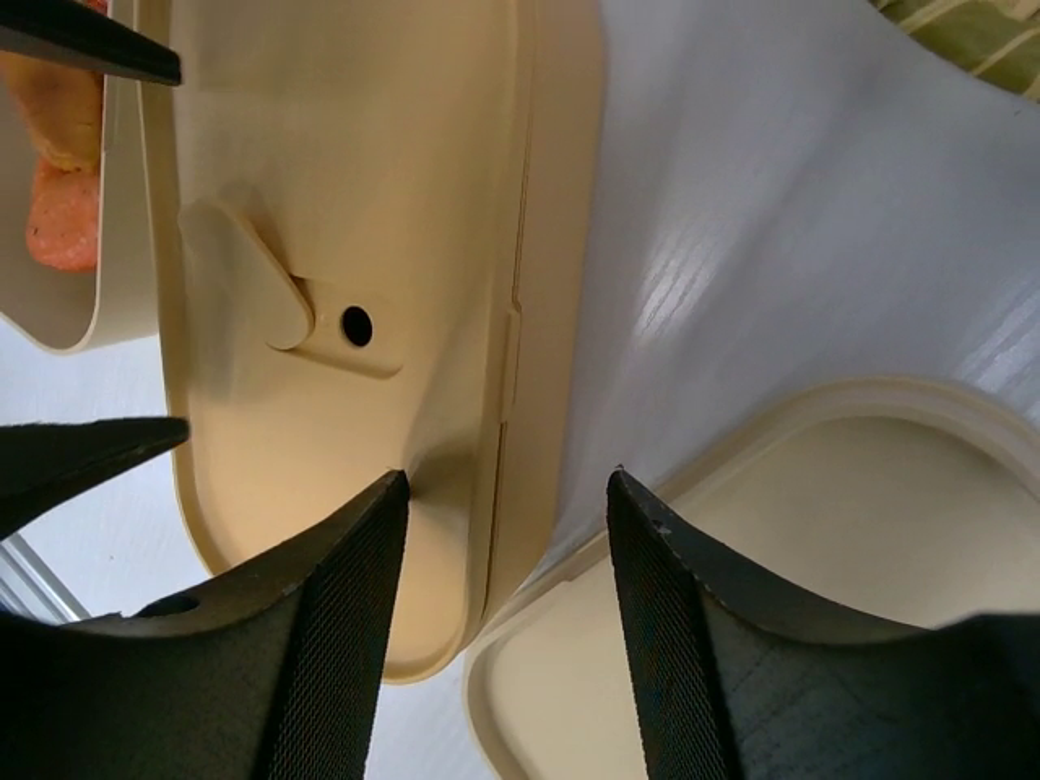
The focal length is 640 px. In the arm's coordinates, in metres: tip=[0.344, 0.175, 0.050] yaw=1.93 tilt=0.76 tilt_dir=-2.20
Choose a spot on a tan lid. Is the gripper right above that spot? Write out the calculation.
Tan lid: pixel (886, 494)
Spot straight below the gripper: (503, 481)
Error right in the image: about 0.080 m
Error up in the image: about 0.002 m
Image right, in the arm's axes = (cos(yaw), sin(yaw)) = (cos(1.93), sin(1.93)) = (-0.352, 0.936)
Image up, in the arm's axes = (-sin(yaw), cos(yaw)) = (-0.936, -0.352)
Move = error right * image right + error up * image up = 0.080 * (-0.352, 0.936) + 0.002 * (-0.936, -0.352) = (-0.030, 0.074) m
Goal = tip + move = (0.344, 0.175) + (-0.030, 0.074) = (0.314, 0.249) m
Length of the move = sqrt((-0.030)^2 + 0.074^2) = 0.080 m
Lined up (within 0.02 m)? 0.080 >= 0.02, so no
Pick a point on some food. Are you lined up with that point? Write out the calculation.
Food: pixel (59, 98)
Spot straight below the gripper: (503, 481)
Error right in the image: about -0.175 m
Error up in the image: about 0.098 m
Image right, in the arm's axes = (cos(yaw), sin(yaw)) = (cos(1.93), sin(1.93)) = (-0.352, 0.936)
Image up, in the arm's axes = (-sin(yaw), cos(yaw)) = (-0.936, -0.352)
Move = error right * image right + error up * image up = -0.175 * (-0.352, 0.936) + 0.098 * (-0.936, -0.352) = (-0.030, -0.198) m
Goal = tip + move = (0.344, 0.175) + (-0.030, -0.198) = (0.314, -0.023) m
Length of the move = sqrt((-0.030)^2 + (-0.198)^2) = 0.200 m
Lined up (within 0.02 m)? 0.200 >= 0.02, so no
